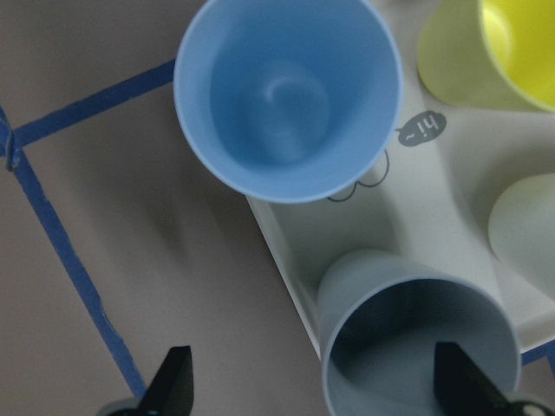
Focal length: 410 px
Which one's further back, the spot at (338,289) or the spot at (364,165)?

The spot at (338,289)

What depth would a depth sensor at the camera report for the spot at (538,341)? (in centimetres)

About 23.8 cm

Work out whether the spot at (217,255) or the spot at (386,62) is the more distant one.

The spot at (217,255)

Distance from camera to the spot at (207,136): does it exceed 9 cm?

Yes

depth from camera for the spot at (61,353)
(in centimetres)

About 23.6 cm

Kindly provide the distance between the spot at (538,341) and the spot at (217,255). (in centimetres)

About 19.5 cm

